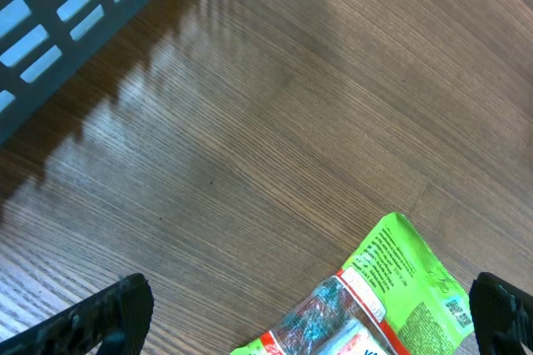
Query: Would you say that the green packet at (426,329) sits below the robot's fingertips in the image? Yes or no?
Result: Yes.
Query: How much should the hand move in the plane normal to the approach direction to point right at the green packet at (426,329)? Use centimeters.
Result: 9.8 centimeters to the right, then 16.3 centimeters down.
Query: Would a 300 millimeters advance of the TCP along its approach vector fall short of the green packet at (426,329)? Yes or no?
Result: No.
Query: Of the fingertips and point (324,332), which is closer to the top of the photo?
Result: The fingertips.
